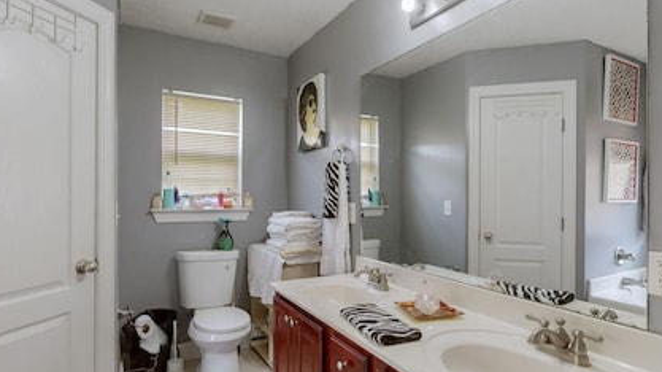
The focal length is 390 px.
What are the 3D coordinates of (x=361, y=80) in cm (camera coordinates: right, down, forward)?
(18, -62, 229)

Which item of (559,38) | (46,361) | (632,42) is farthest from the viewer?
(46,361)

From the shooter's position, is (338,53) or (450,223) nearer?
(450,223)

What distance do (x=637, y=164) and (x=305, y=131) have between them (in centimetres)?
215

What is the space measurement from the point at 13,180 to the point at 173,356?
171 centimetres

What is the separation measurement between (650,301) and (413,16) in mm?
1452

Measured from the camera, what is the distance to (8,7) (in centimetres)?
154

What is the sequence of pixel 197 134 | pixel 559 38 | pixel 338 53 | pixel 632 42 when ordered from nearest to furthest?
pixel 632 42 → pixel 559 38 → pixel 338 53 → pixel 197 134

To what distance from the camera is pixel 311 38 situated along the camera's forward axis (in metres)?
2.95

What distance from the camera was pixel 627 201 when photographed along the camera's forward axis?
1100 mm

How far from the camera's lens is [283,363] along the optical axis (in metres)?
1.86

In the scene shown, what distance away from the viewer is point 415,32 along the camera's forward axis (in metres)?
1.86

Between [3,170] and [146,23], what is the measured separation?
5.42ft

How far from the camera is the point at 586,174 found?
1.23m

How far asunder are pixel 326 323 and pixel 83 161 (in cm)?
134

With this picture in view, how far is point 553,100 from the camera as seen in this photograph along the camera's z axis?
4.39 feet

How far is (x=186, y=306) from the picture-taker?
2755 millimetres

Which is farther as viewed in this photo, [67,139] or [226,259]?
[226,259]

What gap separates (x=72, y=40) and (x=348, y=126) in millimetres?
1442

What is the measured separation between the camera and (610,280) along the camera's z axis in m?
1.15

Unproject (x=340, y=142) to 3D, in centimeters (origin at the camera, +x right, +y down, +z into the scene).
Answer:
(6, -28, 250)

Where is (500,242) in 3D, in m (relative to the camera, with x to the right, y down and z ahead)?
(0.65, 0.22, 1.48)

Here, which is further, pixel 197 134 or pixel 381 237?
pixel 197 134
